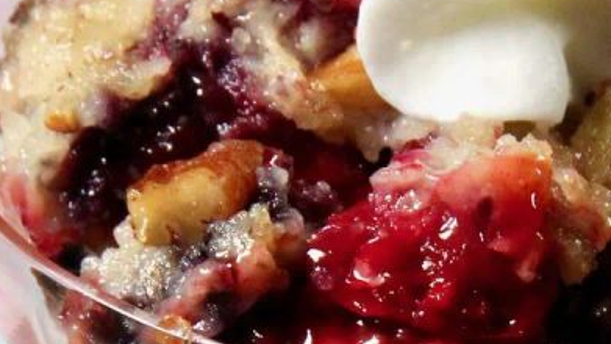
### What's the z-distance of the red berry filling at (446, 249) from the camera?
23.0 cm.

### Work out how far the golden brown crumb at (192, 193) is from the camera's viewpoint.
23.8 cm.

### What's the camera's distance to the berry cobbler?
23.2 cm.

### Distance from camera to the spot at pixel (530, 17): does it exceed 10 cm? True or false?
True.

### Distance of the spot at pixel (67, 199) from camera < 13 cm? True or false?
False.

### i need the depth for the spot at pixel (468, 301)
23.1 cm.

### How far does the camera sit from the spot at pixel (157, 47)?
25.4 cm.

